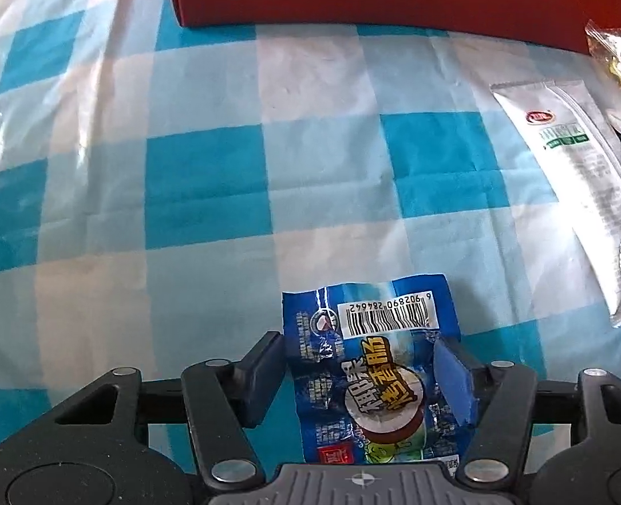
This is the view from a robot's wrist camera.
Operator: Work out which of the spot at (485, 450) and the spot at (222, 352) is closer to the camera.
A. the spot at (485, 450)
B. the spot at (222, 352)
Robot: A
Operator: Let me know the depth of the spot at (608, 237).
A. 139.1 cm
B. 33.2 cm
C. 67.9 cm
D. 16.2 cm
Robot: D
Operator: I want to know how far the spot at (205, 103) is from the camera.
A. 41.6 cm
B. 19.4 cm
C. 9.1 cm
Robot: B
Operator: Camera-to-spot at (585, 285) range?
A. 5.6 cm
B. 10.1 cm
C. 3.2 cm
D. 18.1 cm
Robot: D
